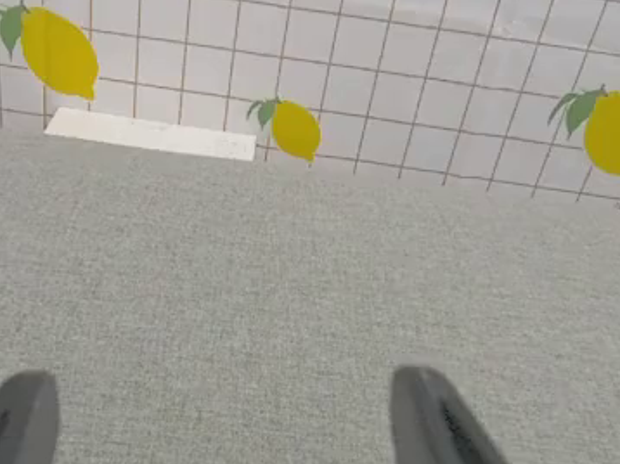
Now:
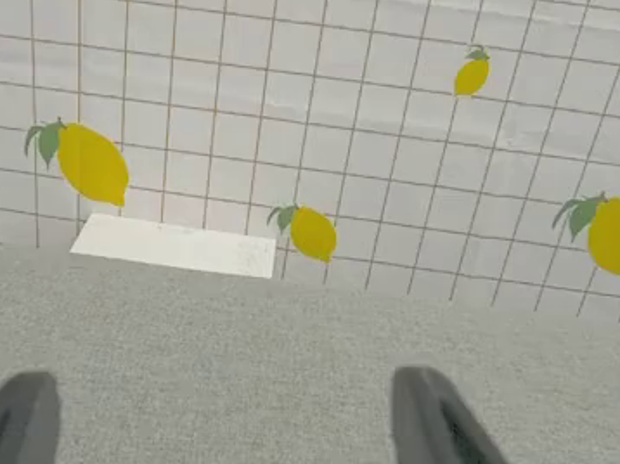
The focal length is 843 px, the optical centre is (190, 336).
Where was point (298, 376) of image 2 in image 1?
[275, 260]
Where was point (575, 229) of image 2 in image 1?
[572, 125]
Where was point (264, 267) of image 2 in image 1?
[243, 160]
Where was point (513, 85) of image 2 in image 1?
out of view
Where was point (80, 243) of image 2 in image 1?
[47, 139]
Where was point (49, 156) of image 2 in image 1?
[11, 44]
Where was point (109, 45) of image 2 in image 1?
out of view
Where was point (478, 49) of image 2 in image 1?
out of view
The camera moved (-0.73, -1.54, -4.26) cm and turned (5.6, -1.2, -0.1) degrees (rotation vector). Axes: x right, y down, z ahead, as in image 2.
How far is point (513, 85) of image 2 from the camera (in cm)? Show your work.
In image 1: out of view, so can't triangulate
Estimated depth ≈ 85.3 cm
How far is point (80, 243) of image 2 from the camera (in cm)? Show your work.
In image 1: (47, 139)
Lens distortion: small
Without the rotation = (47, 139) rotated by (-5.6, 1.2, 0.1) degrees = (68, 224)
Parallax in y = 224 - 243 = -19 px
Pixels from centre = 224 - 336 = -112 px
Depth = (focal length × move down - pixels from centre × move ahead) / parallax = (843 × (-1.54) - (-112) × (-4.26)) / (-19) = (-1298.22 - 477.12) / (-19) = -1775.34 / (-19) = 93.4 cm
